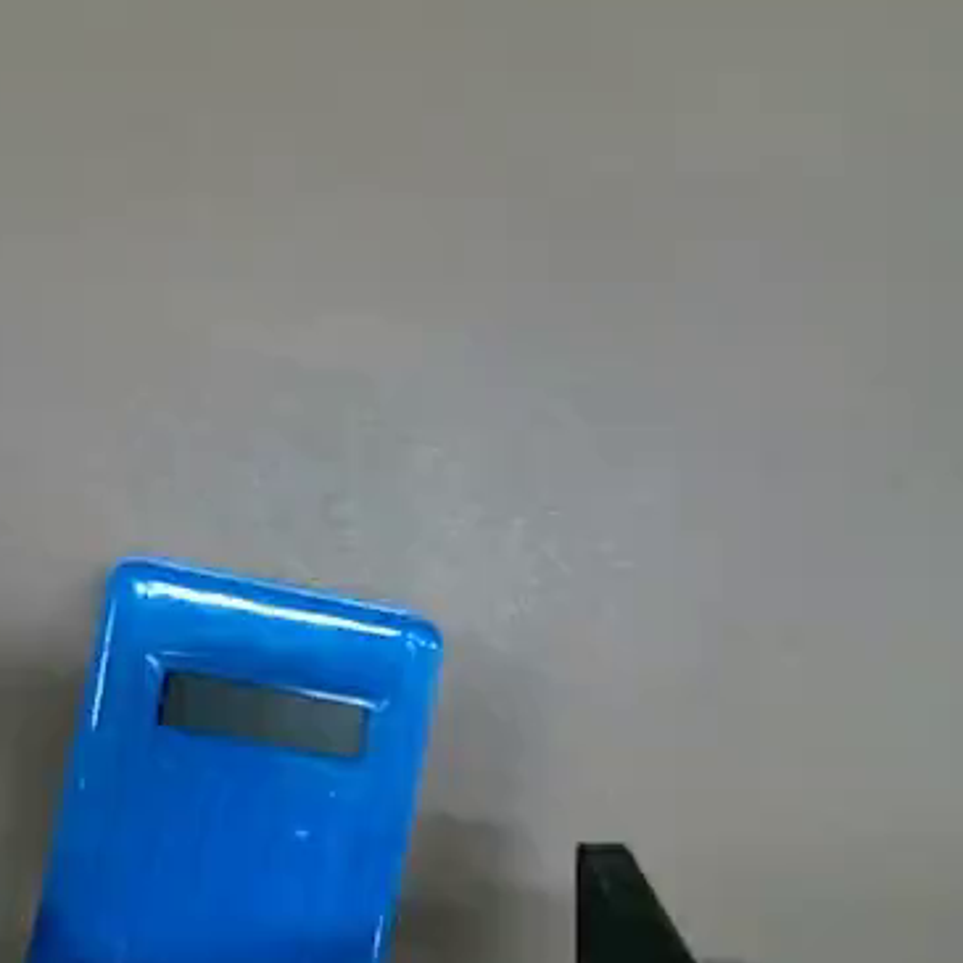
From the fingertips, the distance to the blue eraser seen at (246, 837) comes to 1.0 centimetres.
